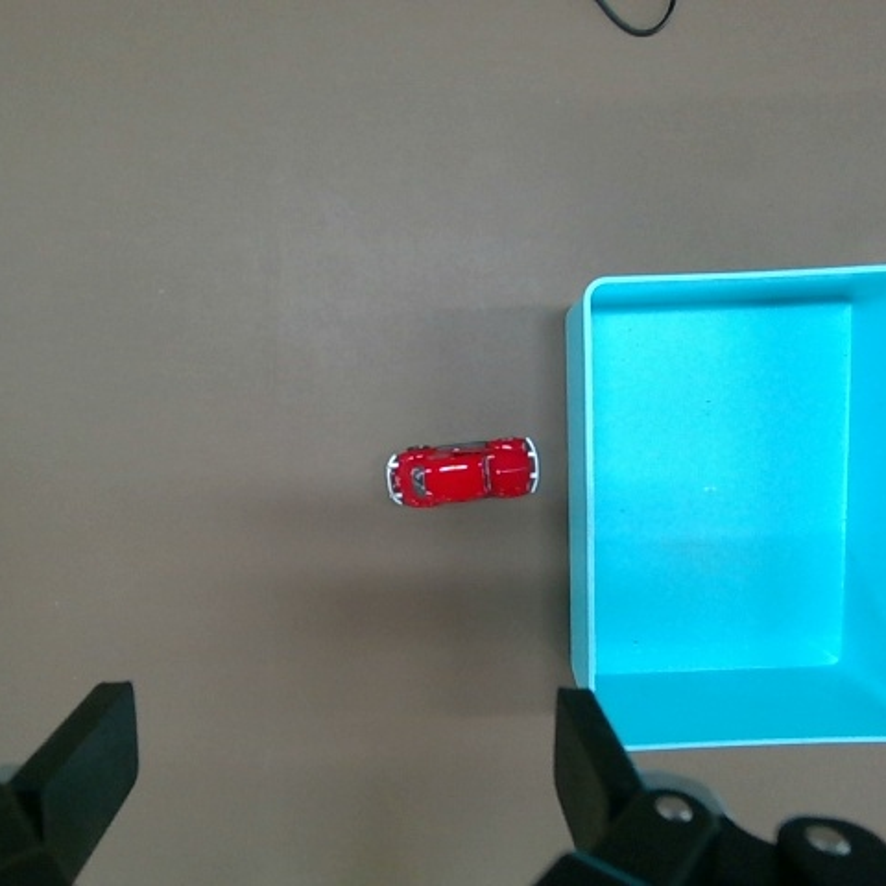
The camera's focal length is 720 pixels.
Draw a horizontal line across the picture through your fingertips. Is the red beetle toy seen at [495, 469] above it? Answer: Yes.
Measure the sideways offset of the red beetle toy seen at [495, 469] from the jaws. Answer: My estimate is 8.5 cm to the right.
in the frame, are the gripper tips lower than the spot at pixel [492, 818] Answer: No.
